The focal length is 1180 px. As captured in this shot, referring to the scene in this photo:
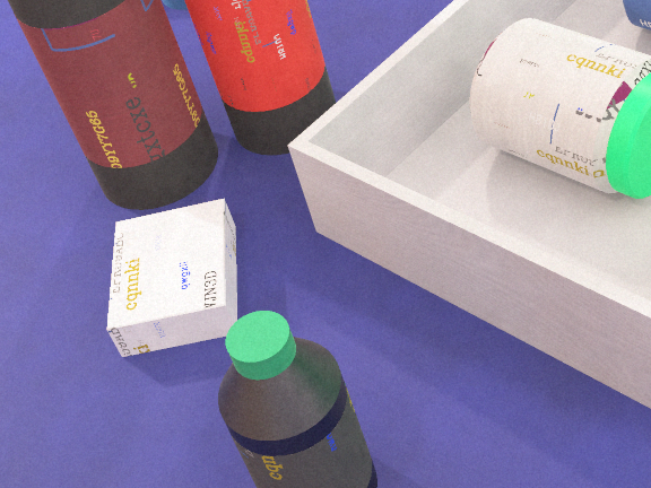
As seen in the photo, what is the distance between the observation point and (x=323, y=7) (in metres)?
0.930

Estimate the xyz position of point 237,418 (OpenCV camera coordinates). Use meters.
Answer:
(-0.041, 0.081, 0.545)

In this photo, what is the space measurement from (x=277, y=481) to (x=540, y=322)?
0.554 feet

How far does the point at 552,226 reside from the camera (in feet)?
2.328

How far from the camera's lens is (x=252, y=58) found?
0.758m

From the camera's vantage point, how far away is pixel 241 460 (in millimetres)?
646

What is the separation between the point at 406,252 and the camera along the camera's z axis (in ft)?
2.256

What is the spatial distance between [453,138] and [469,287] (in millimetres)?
154

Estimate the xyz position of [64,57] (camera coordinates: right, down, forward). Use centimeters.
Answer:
(-15.9, -11.5, 71.9)

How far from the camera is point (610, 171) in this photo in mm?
671

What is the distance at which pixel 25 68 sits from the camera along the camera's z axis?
0.969 meters

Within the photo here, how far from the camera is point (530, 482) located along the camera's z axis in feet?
1.956

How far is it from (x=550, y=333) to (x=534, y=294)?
0.094 feet

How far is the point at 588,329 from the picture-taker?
23.71 inches

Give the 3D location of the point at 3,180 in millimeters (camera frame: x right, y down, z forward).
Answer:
(-239, -47, 870)

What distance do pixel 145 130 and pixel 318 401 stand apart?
28.9cm
